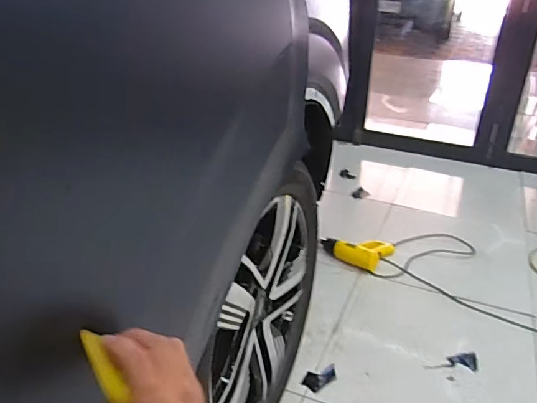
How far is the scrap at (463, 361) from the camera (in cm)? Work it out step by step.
Endpoints: (446, 359), (477, 359)
Actual span: about 9.3 cm
Span in the image = 477 - 446 = 31 px
Focal length: about 460 px
Depth = focal length * actual span / span in the image = 460 * 9.3 / 31 = 138.0 cm
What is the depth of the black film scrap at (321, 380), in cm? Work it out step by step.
Endpoints: (301, 383), (336, 372)
Actual span: about 10.4 cm
Span in the image = sqrt((336 - 301)^2 + (383 - 372)^2) = 37 px
Depth = focal length * actual span / span in the image = 460 * 10.4 / 37 = 129.3 cm
